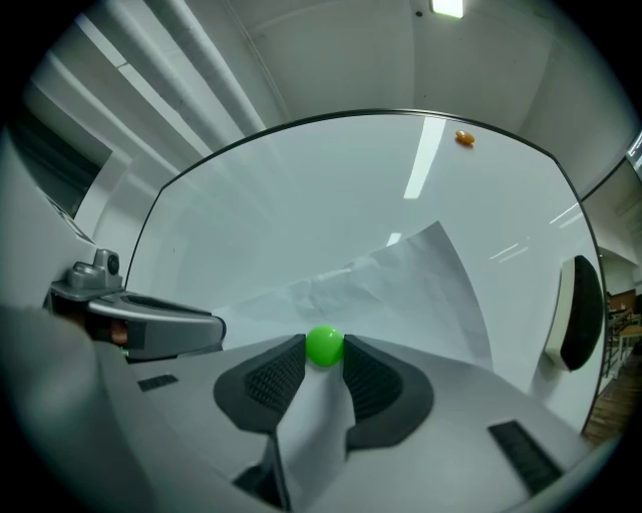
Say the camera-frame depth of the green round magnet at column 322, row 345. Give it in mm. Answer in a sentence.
The range from the camera to the green round magnet at column 322, row 345 is 103 millimeters.
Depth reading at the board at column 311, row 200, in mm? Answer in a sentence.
The photo places the board at column 311, row 200 at a depth of 155 millimeters.
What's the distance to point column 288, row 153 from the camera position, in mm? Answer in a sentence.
The photo places point column 288, row 153 at a depth of 199 millimeters.
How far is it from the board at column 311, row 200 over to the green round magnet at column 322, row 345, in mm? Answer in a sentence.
In the real scene, the board at column 311, row 200 and the green round magnet at column 322, row 345 are separated by 137 millimeters, point to point.
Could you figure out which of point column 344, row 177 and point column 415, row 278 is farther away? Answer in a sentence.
Ranking point column 344, row 177 and point column 415, row 278 by depth, the farther comes out as point column 344, row 177.
